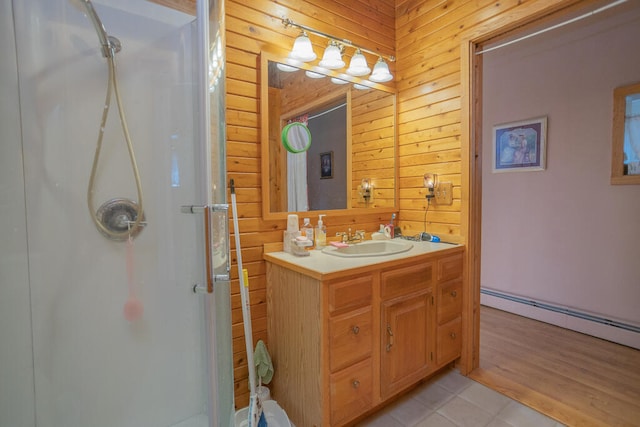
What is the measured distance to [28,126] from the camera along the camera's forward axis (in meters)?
1.11

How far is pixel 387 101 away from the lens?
235 cm

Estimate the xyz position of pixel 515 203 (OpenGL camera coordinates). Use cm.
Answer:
(189, 10, -290)

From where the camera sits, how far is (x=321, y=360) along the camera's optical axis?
136cm

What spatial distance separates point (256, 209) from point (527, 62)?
112 inches

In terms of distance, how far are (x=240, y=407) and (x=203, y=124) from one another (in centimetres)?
157

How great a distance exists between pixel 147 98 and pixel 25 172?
1.71 ft

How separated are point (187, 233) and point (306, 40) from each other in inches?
51.6

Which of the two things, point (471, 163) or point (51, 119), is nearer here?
point (51, 119)

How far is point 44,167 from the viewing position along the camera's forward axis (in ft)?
3.76

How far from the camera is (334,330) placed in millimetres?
1388

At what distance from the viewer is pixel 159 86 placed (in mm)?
1285

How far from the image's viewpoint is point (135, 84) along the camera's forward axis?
125 centimetres

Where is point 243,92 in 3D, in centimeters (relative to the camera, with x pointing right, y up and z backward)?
(-43, 68, -169)

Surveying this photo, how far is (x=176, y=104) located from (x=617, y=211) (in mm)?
3096

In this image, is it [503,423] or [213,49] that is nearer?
[213,49]

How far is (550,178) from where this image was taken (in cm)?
266

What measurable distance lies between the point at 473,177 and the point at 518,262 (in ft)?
4.80

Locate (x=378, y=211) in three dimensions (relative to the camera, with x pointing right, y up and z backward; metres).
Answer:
(0.45, 0.02, -2.31)

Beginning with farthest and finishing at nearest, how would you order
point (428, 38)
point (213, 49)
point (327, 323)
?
point (428, 38) > point (327, 323) > point (213, 49)

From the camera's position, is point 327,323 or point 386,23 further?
point 386,23

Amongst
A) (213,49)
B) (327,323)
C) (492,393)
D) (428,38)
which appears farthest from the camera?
(428,38)

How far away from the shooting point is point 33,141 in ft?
3.68
